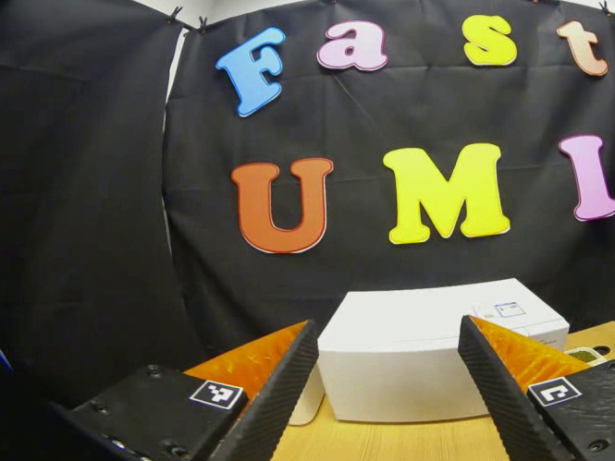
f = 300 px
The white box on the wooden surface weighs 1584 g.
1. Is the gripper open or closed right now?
The gripper is open, with its two fingers spread apart.
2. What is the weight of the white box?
The white box weighs 1584 g.
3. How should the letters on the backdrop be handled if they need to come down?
Peel them off gently by the edges.
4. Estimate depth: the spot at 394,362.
368 millimetres
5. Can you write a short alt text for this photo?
Two gripper fingers reach toward a white box on a wooden surface, with colourful letters on a black backdrop behind it.
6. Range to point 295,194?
812 millimetres
